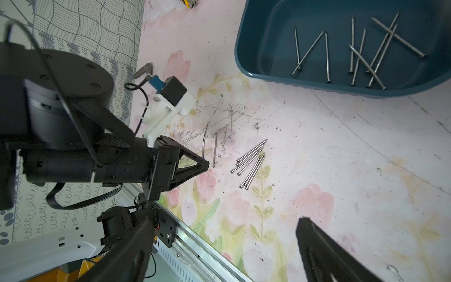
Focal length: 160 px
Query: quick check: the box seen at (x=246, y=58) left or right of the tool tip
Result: Right, I think.
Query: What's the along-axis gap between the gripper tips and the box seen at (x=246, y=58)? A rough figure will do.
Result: It's 10 in.
